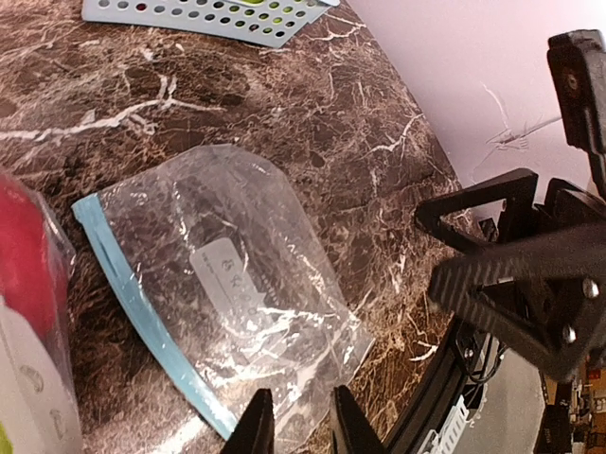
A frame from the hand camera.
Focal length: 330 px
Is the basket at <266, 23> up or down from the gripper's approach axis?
Up
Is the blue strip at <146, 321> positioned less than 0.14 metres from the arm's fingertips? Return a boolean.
True
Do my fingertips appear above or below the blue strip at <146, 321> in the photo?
Below
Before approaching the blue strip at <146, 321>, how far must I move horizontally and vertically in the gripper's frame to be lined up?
0.081 metres left and 0.020 metres down
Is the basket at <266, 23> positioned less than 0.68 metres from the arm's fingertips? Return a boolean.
True
